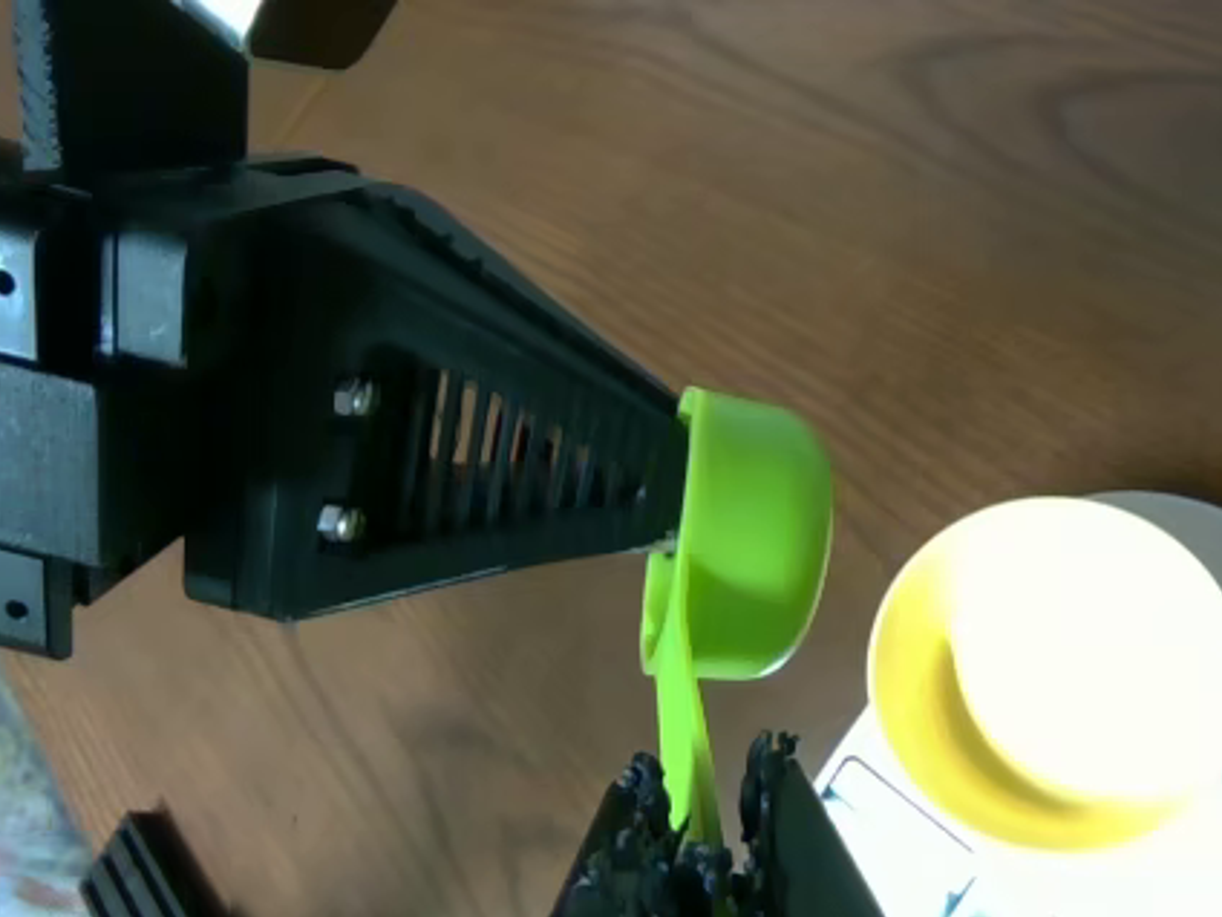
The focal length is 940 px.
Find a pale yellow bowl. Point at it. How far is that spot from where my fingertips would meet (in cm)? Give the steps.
Where the fingertips would meet: pixel (681, 858), depth: about 9.5 cm
Pale yellow bowl: pixel (1059, 664), depth: about 34.5 cm
Forward = object depth - fingertip depth = 34.5 - 9.5 = 25.0 cm
Right of the fingertips: about 13.9 cm
Down from the fingertips: about 2.1 cm
Distance = sqrt(forward^2 + right^2 + down^2) = sqrt(25.0^2 + 13.9^2 + 2.1^2) = 28.7 cm
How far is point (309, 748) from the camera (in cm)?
56.6
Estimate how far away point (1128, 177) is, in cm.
43.7
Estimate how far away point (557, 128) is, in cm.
64.0
